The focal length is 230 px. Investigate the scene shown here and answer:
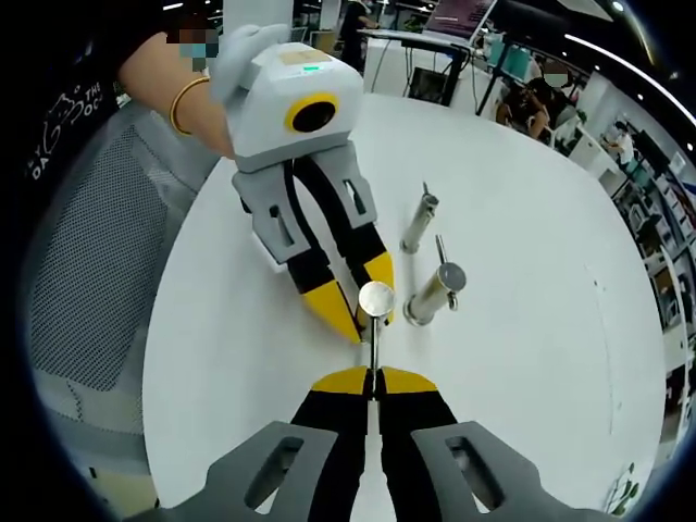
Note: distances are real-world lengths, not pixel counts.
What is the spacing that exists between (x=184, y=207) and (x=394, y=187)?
28.5 cm

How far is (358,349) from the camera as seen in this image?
16.3 centimetres

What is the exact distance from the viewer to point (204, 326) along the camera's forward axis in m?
0.15

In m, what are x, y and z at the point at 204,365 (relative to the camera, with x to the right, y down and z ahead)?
(-0.126, 0.081, 0.139)

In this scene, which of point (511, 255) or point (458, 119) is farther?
point (458, 119)

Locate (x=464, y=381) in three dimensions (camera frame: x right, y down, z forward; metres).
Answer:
(0.083, 0.094, 0.156)

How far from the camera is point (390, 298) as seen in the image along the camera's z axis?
0.381ft

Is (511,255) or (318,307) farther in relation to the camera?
(511,255)

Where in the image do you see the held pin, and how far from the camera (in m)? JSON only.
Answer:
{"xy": [376, 297], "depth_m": 0.116}

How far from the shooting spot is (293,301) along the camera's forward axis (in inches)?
6.92

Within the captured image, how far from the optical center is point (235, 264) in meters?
0.18

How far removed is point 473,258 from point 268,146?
8.17 inches

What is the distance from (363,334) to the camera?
14.5 cm

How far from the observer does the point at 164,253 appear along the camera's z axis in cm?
21.2

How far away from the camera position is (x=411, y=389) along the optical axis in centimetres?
8.3

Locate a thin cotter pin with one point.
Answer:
(373, 345)

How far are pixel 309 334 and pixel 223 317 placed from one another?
0.246 ft

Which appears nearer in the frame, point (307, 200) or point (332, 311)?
point (332, 311)

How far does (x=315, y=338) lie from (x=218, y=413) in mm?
104
